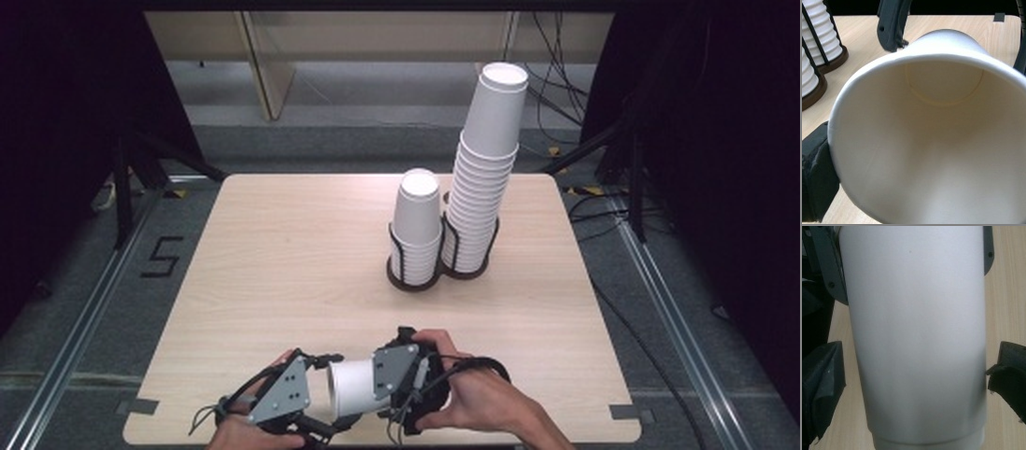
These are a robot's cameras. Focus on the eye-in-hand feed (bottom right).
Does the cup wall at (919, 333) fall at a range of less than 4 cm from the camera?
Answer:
No
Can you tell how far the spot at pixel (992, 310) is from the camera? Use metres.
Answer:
About 0.260 m
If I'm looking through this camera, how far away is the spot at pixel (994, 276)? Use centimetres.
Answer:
About 27.7 cm
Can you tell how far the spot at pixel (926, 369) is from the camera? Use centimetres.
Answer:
About 7.6 cm
